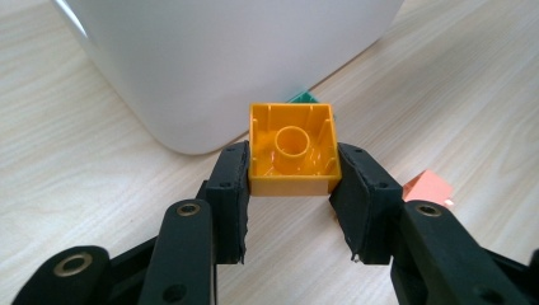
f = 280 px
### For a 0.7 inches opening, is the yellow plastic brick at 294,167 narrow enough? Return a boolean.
false

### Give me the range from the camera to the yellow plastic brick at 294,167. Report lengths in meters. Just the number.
0.093

